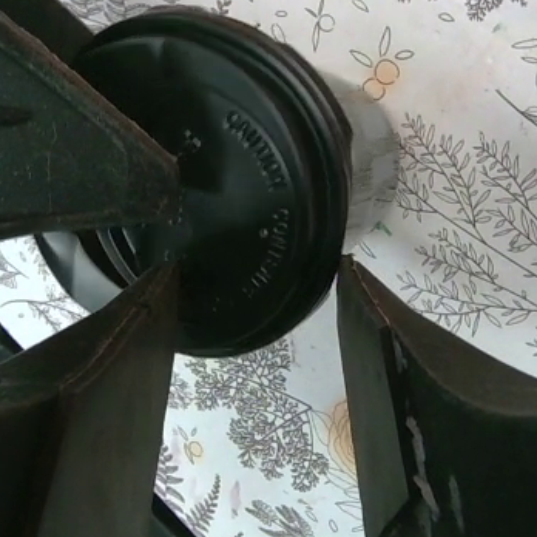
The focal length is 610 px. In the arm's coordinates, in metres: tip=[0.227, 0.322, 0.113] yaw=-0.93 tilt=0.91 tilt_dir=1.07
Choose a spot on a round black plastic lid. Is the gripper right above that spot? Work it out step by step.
Round black plastic lid: at (239, 213)
Where the gripper would land: (257, 274)
Offset right in the image: about 0.001 m
Offset up in the image: about 0.017 m
Image right, in the arm's axes = (cos(yaw), sin(yaw)) = (cos(-0.93), sin(-0.93)) = (0.598, -0.802)
Image up, in the arm's axes = (-sin(yaw), cos(yaw)) = (0.802, 0.598)
Move = offset right * image right + offset up * image up = 0.001 * (0.598, -0.802) + 0.017 * (0.802, 0.598) = (0.014, 0.009) m
Goal = tip + move = (0.227, 0.322) + (0.014, 0.009) = (0.241, 0.331) m
Distance to move = sqrt(0.014^2 + 0.009^2) = 0.017 m
Lined up (within 0.02 m)? 0.017 < 0.02, so yes
